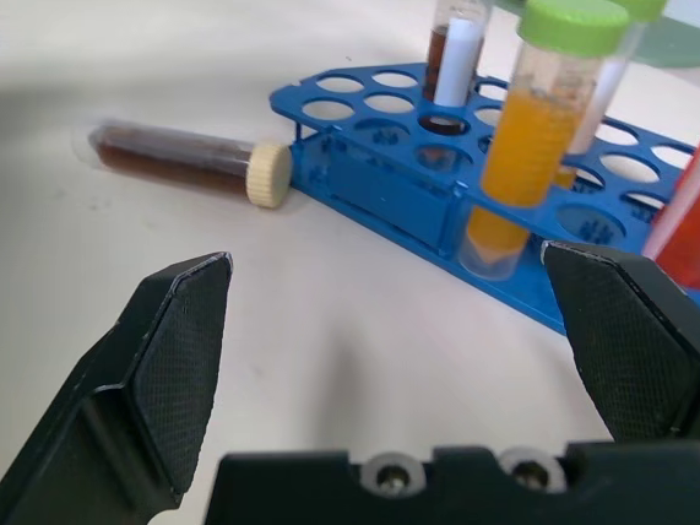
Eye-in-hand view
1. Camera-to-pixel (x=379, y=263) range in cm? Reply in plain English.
Approximately 23.7 cm.
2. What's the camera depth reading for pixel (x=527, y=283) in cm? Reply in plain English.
It's about 22.2 cm away.
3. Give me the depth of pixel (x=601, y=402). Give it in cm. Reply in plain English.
I'd say 8.2 cm.
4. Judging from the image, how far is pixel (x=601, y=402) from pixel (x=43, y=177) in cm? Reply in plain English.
Around 28.7 cm.
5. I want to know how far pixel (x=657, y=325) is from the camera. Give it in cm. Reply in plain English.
The depth is 6.8 cm.
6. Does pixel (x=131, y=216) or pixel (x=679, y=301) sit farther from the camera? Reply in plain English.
I'd go with pixel (x=131, y=216).
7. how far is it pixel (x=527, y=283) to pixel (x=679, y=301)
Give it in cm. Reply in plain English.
~15.5 cm
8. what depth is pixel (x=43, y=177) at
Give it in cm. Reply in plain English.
I'd estimate 26.2 cm.
